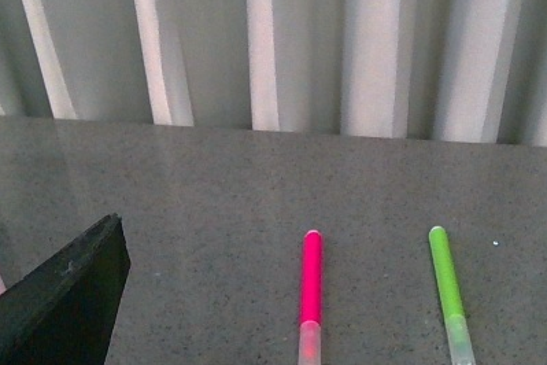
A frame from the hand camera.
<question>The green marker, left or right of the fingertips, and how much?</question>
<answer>11.2 cm right</answer>
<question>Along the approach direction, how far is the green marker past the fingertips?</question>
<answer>About 24.9 cm</answer>
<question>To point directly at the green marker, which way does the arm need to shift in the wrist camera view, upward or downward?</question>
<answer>Down</answer>
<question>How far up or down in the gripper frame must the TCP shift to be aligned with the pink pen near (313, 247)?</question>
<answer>26.3 cm down</answer>
